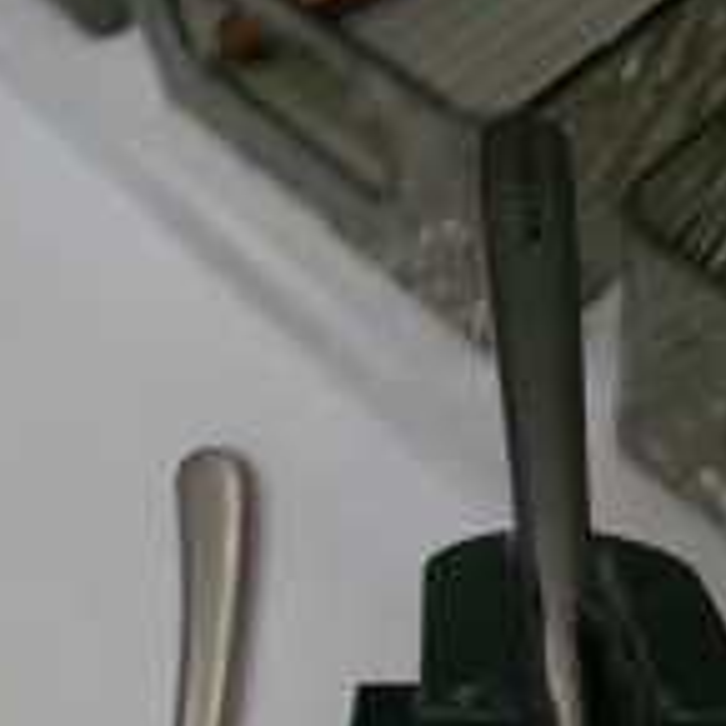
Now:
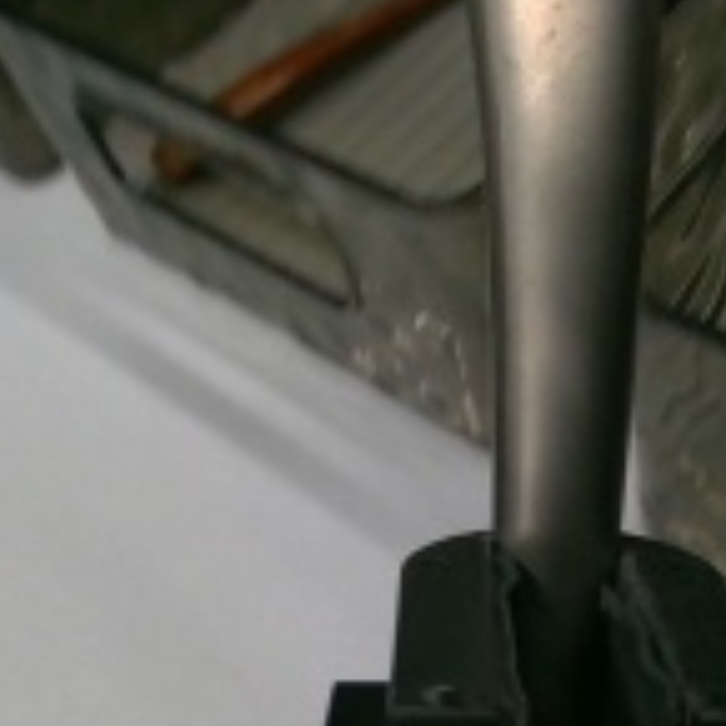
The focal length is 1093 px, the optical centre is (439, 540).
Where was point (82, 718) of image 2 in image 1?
[95, 529]
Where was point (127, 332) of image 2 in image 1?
[177, 192]
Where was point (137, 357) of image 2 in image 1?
[184, 216]
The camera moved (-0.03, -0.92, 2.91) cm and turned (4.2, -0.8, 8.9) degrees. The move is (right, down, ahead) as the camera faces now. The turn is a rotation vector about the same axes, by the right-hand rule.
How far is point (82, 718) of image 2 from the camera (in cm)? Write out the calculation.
Same point in image 1: (95, 529)
Lens distortion: small
Without the rotation = (95, 529) rotated by (-4.2, 0.8, -8.9) degrees = (119, 661)
Parallax in y = 661 − 718 = -57 px
Pixels from centre = 661 − 540 = 121 px
Depth = (focal length × move down − pixels from centre × move ahead) / parallax = (1093 × (-0.92) − 121 × 2.91) / (-57) = (-1005.56 − 352.11) / (-57) = -1357.67 / (-57) = 23.8 cm
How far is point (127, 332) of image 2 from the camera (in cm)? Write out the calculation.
Same point in image 1: (177, 192)
Lens distortion: small
Without the rotation = (177, 192) rotated by (-4.2, 0.8, -8.9) degrees = (154, 321)
Parallax in x = 154 − 127 = 27 px
Pixels from centre = 154 − 439 = -285 px
Depth = (focal length × move right − pixels from centre × move ahead) / parallax = (1093 × (-0.03) − (-285) × 2.91) / 27 = (-32.79 − (-829.35)) / 27 = 796.56 / 27 = 29.5 cm
